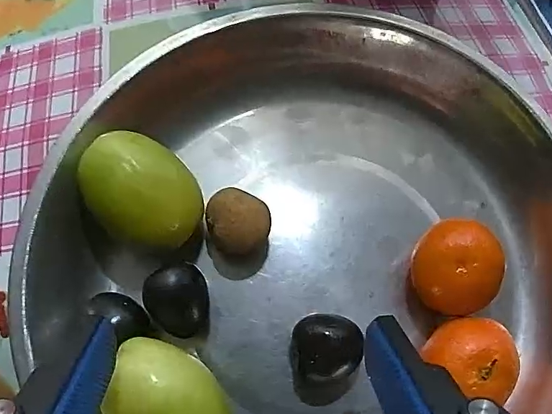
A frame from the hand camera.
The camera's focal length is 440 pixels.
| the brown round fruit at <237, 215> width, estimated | 0.9 in. |
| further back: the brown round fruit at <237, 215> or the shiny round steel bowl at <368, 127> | The shiny round steel bowl. |
